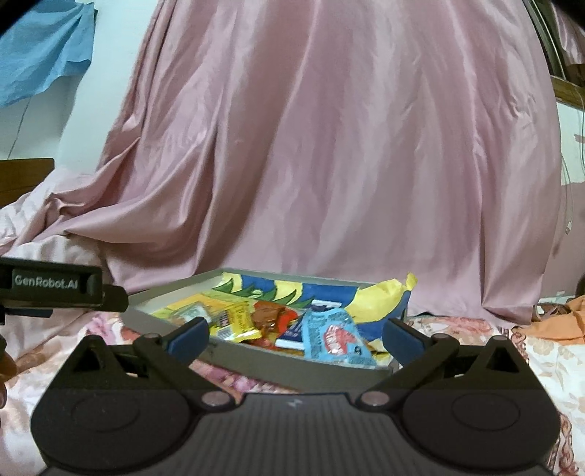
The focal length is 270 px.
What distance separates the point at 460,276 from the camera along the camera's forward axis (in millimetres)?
496

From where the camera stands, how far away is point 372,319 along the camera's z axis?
1.141 feet

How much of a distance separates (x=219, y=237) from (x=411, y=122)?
448 millimetres

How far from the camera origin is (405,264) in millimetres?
512

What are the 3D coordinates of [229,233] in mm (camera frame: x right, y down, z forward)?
(-146, -45, 577)

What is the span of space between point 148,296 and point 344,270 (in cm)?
36.0

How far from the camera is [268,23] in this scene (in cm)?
42.1

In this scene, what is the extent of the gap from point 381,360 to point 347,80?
1.585 feet

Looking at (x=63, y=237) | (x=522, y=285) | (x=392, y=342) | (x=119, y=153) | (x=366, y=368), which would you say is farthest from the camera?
(x=119, y=153)

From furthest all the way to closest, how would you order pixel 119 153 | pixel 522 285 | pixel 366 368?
pixel 119 153
pixel 522 285
pixel 366 368

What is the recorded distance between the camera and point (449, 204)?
464 mm

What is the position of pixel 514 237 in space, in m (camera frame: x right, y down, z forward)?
(0.429, -0.034, 0.402)

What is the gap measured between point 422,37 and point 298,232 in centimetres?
48.8

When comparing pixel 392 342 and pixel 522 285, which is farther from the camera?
pixel 522 285

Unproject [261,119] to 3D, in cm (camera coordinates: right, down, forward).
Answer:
(-7.1, -27.7, 50.8)

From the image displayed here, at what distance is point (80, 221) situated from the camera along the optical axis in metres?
0.371

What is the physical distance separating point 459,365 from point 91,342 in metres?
0.122

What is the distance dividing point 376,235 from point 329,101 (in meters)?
0.284

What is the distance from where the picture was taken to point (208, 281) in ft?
1.590

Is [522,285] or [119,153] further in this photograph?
[119,153]

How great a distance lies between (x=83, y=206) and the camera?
1.559 feet

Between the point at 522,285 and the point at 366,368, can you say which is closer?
the point at 366,368

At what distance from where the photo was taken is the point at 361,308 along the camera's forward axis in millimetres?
392
